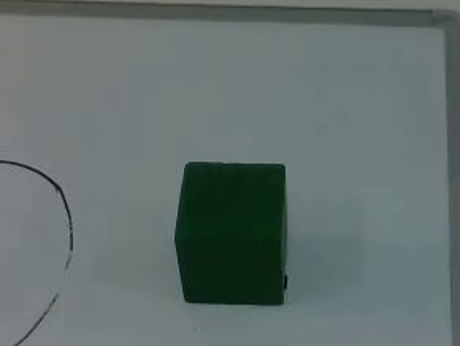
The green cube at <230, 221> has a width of 5 centimeters.
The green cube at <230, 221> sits 43 centimeters from the camera.
